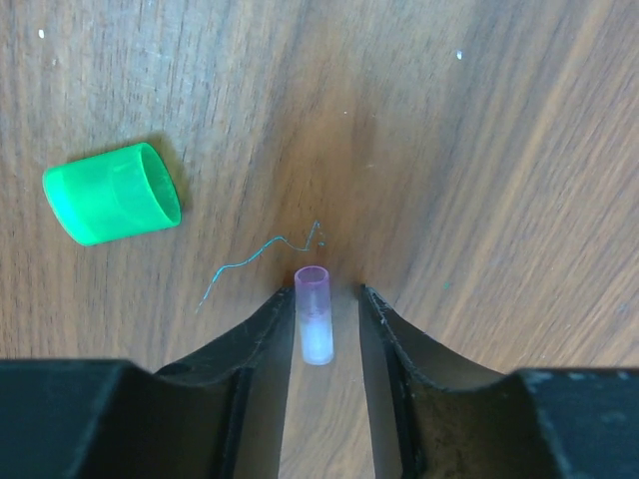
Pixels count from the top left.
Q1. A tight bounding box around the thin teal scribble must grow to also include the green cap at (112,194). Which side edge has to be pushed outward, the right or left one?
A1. Left

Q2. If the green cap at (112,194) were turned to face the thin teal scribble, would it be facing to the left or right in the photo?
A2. Right

